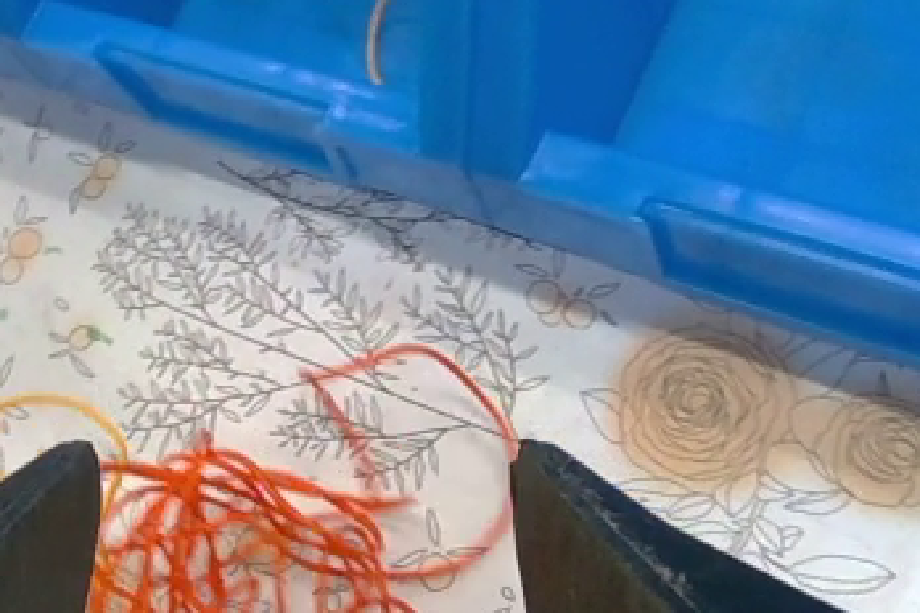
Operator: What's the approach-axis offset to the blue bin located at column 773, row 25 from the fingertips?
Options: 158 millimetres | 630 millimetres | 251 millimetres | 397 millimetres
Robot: 158 millimetres
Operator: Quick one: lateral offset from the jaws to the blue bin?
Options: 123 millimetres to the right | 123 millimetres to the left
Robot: 123 millimetres to the right
